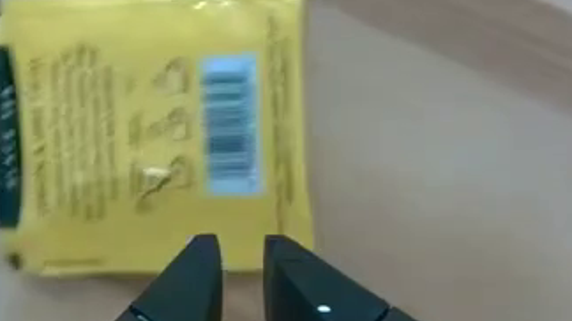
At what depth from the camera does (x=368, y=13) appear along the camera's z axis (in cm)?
13.2

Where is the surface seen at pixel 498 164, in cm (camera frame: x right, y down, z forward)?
(4.5, 0.1, 13.2)

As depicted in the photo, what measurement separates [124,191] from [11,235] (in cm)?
3.0

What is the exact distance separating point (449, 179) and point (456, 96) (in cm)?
1.8

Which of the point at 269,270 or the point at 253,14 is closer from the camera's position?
the point at 269,270

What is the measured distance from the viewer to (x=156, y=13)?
127 millimetres

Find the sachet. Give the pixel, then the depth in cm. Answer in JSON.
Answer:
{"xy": [142, 124], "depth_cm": 12.7}

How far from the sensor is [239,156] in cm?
12.8

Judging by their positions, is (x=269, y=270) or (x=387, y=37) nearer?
(x=269, y=270)

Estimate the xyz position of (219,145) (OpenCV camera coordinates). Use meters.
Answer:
(-0.015, -0.003, 0.127)

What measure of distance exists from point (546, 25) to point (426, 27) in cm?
2.5

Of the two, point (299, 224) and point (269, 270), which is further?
point (299, 224)

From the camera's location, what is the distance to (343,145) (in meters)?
0.132

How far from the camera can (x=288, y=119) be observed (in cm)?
12.9

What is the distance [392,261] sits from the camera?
0.133 m

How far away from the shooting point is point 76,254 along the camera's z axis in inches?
5.03

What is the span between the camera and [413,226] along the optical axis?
133mm

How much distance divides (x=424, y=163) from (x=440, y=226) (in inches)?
0.57
